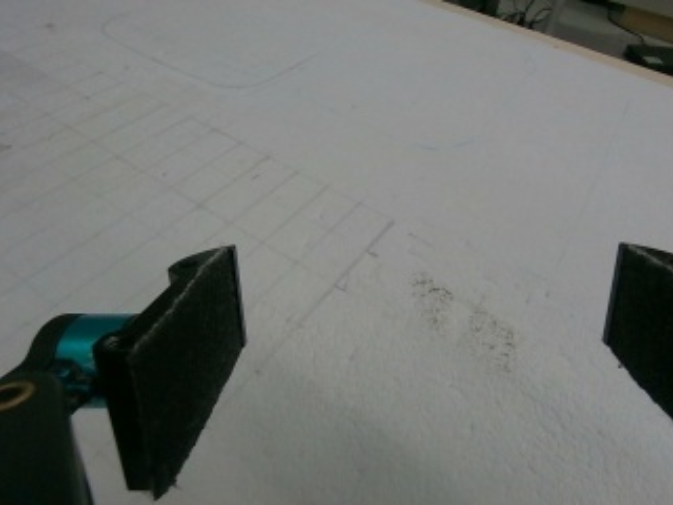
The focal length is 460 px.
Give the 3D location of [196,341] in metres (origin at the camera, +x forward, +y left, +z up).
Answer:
(0.081, 0.024, -0.016)

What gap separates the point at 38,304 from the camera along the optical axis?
0.183 meters

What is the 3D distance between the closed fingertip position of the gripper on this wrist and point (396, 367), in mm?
67

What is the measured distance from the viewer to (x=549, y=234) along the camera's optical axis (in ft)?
0.712

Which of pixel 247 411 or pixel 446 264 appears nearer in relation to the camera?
pixel 247 411

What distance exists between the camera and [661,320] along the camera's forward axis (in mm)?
79

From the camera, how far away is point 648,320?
0.270 feet

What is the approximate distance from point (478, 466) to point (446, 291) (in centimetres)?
7.1

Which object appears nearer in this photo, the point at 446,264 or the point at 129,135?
the point at 446,264

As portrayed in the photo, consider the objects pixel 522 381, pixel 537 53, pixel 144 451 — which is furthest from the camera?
pixel 537 53

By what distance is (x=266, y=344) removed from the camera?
0.173 m

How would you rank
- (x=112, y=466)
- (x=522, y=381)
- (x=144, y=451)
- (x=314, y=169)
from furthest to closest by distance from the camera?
(x=314, y=169) → (x=522, y=381) → (x=112, y=466) → (x=144, y=451)

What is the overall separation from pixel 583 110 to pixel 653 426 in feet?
0.726

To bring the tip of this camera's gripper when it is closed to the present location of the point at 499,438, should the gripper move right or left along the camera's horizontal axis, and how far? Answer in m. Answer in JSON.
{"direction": "right", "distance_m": 0.037}

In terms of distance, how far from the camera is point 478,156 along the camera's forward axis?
10.11 inches

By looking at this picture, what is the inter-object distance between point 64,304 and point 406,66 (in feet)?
0.853

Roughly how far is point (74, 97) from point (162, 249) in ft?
0.458

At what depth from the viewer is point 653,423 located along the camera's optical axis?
0.508 feet

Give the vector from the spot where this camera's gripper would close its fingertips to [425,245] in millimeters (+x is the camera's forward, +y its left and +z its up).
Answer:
(99, -23, 12)

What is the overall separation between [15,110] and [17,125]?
15mm

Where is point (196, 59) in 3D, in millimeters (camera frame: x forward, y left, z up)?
(316, 94, 130)

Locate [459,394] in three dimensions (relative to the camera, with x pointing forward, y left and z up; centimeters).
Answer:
(16.1, -4.5, -5.1)

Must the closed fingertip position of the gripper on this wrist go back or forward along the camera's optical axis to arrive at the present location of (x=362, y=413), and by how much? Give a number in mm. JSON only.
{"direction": "forward", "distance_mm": 45}

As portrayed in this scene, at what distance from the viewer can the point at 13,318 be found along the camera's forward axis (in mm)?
178

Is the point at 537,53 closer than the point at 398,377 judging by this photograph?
No

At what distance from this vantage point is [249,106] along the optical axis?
280mm

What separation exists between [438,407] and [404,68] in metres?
0.249
